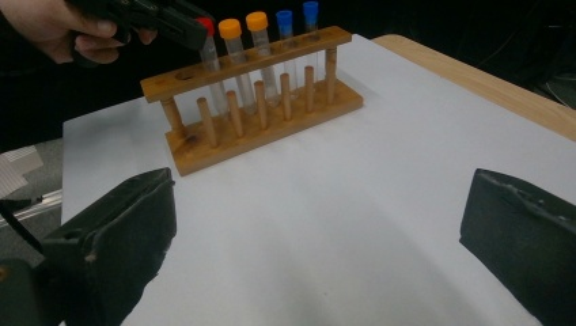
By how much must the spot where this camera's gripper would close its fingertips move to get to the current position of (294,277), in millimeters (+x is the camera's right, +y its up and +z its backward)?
(-4, -83, -117)

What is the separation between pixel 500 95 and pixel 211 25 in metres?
0.401

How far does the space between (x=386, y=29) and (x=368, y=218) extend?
146.9cm

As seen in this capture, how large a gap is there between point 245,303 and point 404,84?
0.353 m

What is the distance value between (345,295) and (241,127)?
0.654 ft

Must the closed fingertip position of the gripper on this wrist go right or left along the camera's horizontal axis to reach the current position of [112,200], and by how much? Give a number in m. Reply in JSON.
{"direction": "left", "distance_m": 0.050}

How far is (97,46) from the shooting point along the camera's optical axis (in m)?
0.287

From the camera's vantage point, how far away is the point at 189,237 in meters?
0.262

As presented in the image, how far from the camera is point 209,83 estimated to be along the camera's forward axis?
11.79 inches

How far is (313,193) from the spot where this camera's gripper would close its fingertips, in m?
0.178

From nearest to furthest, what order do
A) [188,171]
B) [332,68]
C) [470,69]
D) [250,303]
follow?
[250,303] < [188,171] < [332,68] < [470,69]

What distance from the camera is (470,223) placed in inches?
3.27

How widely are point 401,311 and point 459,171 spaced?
0.525ft

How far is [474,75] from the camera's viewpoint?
0.461m

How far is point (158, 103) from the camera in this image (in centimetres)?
42.6

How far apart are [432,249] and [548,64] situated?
1.555 metres

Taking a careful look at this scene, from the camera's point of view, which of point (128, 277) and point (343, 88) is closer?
point (128, 277)

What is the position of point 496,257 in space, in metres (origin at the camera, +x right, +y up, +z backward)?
(0.054, -0.024, -0.075)

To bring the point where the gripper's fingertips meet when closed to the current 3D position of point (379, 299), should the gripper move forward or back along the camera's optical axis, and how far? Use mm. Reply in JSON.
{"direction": "forward", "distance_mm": 100}

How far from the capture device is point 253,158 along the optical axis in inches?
13.02

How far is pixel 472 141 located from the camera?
0.324m

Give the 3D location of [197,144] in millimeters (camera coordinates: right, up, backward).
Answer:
(-101, 20, -331)

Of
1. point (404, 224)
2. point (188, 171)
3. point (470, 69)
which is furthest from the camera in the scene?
point (470, 69)

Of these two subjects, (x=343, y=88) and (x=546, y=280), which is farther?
(x=343, y=88)

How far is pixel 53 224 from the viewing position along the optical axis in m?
1.101

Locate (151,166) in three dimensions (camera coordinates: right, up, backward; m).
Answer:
(-0.154, -0.004, -0.334)
